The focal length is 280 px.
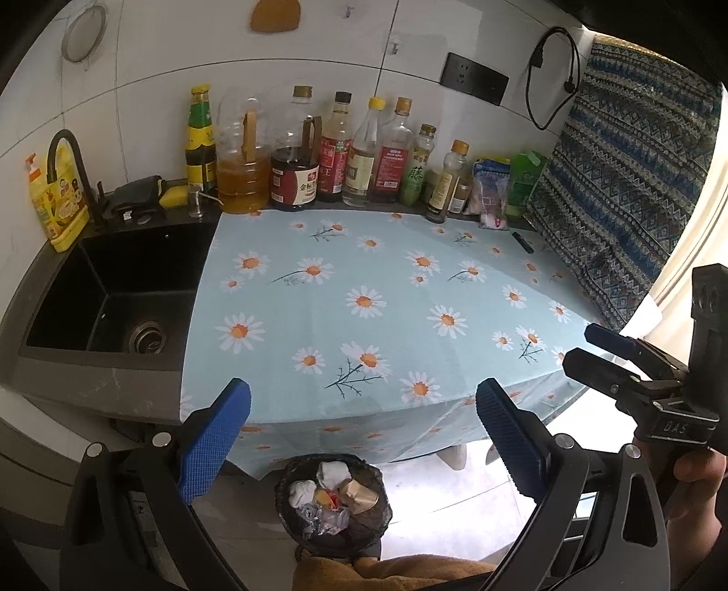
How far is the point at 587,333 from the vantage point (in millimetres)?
198

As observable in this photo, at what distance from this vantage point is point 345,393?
320 millimetres

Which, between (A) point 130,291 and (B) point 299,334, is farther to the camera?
(A) point 130,291

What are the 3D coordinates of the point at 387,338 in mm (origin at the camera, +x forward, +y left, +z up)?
(383, -30, -48)

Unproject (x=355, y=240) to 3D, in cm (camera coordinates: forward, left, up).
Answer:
(51.9, 1.8, 12.0)

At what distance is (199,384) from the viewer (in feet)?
0.932

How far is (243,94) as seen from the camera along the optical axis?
16.27 inches

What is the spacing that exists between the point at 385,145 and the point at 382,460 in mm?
742

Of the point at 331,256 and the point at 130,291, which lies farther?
the point at 130,291

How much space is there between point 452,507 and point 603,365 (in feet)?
4.001

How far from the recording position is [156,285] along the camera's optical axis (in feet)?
1.799

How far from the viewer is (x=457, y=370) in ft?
1.211

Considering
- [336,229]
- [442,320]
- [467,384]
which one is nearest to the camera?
[467,384]

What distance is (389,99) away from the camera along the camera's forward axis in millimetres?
488

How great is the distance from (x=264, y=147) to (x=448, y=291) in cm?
44.1

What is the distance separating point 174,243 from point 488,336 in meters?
0.639

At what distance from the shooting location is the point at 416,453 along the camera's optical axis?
25.71 inches
